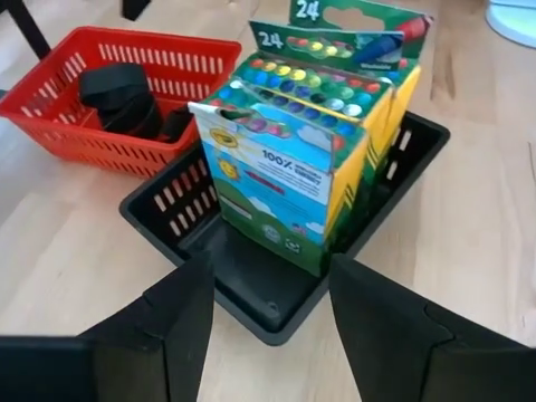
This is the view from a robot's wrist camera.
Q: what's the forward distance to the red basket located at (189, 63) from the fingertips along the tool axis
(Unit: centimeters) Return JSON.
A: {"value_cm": 21.3}
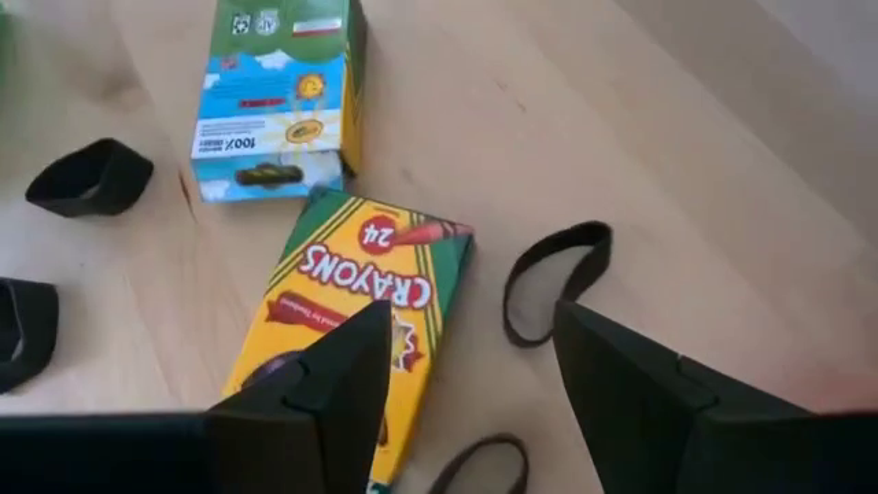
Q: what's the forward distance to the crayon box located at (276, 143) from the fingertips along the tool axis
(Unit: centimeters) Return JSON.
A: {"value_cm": 10.5}
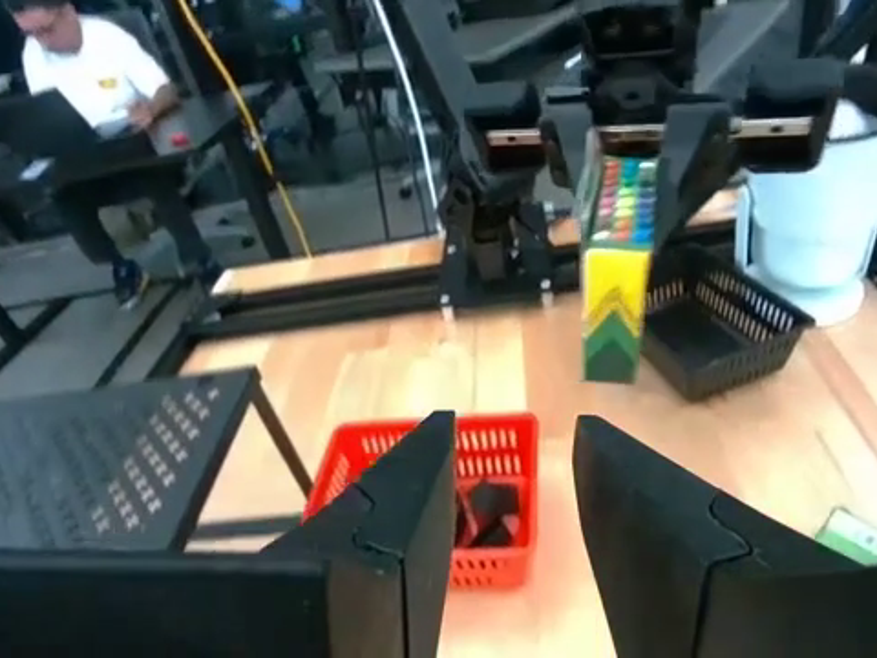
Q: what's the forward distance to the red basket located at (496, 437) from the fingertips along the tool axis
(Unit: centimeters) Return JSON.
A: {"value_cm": 27.6}
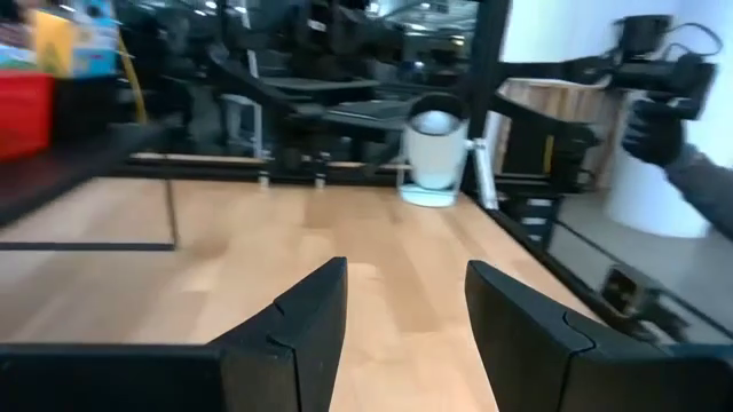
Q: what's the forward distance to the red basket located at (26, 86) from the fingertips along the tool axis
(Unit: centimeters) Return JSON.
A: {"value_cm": 16.5}
